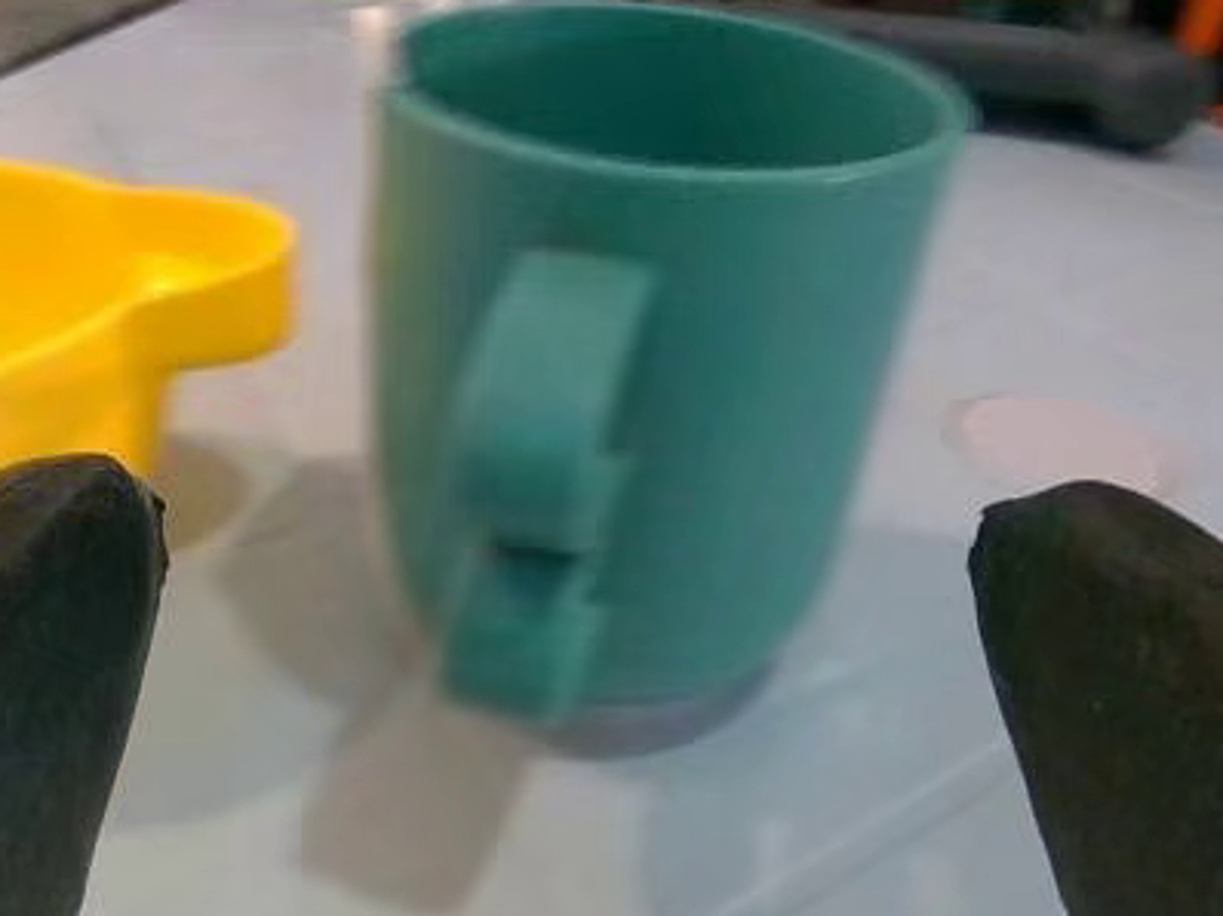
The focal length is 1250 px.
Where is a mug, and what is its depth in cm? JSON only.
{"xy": [652, 345], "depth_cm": 14.3}
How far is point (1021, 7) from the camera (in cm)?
50.7
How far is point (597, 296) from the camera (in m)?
0.136
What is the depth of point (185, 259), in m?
0.227
